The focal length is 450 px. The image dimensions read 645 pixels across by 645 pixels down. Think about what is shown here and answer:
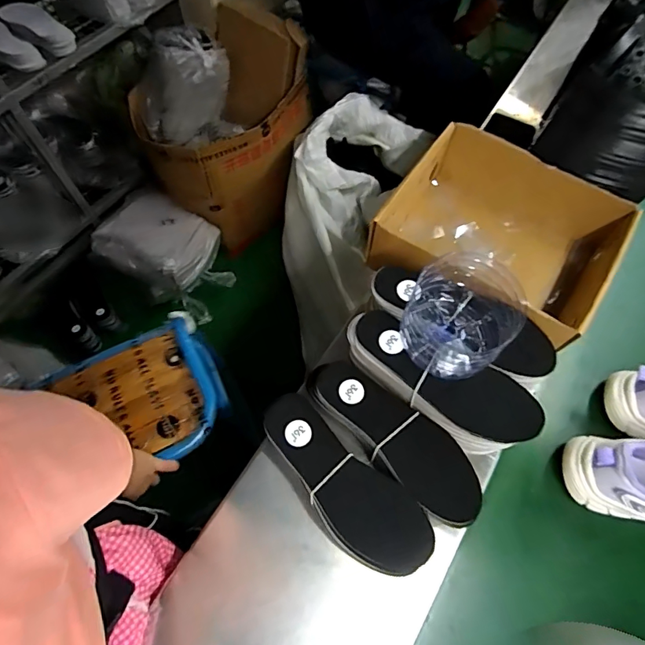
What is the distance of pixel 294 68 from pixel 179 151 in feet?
1.253

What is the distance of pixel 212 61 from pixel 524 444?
115.6cm

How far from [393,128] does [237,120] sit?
0.446 metres

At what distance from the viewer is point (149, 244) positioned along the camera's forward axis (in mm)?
1227

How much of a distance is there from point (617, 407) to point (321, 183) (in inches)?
32.87

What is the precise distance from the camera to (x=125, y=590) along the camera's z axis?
0.433 m

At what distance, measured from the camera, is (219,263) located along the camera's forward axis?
4.873ft

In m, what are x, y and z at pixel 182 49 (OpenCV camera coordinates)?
(-0.349, -0.682, 1.115)

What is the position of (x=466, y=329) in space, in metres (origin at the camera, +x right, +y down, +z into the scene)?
(0.159, 0.008, 0.501)

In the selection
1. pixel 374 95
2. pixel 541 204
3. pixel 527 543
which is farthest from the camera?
pixel 374 95

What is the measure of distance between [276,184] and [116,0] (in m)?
0.586

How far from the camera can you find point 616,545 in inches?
20.50

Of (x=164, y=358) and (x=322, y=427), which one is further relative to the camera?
(x=164, y=358)

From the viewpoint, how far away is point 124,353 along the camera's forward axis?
739 mm

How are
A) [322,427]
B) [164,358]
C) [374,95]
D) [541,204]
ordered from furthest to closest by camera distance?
[374,95], [164,358], [541,204], [322,427]

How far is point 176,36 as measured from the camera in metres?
1.102

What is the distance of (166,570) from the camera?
0.496 m

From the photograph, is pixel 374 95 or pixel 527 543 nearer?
pixel 527 543

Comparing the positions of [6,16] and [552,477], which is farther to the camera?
[6,16]

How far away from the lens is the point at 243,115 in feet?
4.191

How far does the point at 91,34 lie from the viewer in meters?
1.075

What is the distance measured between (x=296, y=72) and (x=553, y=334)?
3.317 ft

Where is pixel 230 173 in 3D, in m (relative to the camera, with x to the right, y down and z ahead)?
(-0.246, -0.398, 1.199)
